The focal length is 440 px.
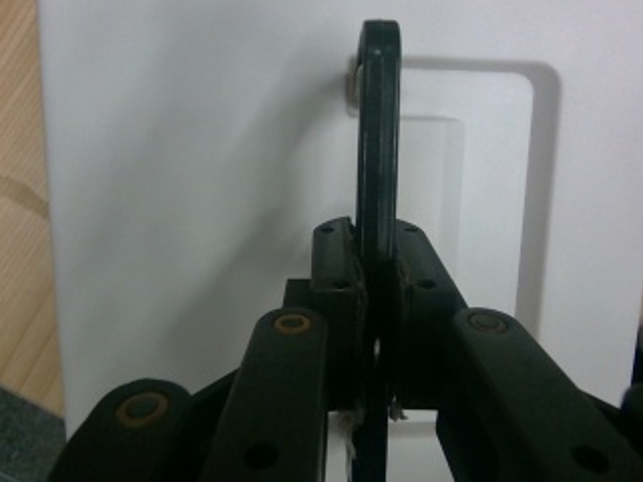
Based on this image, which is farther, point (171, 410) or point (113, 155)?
point (113, 155)

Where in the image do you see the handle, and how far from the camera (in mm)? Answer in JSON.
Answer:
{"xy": [376, 151], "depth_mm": 85}

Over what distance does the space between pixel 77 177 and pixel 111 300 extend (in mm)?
50

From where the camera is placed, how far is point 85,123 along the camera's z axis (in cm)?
17.0

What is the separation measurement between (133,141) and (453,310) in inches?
5.58

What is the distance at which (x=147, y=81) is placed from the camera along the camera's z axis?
16.9 centimetres

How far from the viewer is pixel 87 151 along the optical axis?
170 millimetres

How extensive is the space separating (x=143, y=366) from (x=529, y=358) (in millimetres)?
156

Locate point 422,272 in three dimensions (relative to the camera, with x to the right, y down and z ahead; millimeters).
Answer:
(19, 6, 84)

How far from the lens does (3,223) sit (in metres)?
0.194

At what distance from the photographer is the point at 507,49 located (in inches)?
6.69

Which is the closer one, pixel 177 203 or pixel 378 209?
pixel 378 209

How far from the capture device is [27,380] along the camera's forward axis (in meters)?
0.201

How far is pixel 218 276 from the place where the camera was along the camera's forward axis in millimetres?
175

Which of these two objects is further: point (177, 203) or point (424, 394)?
point (177, 203)

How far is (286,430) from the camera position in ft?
0.174

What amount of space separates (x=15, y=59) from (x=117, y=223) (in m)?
0.090

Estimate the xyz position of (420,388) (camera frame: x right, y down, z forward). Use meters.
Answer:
(0.018, 0.027, 0.079)
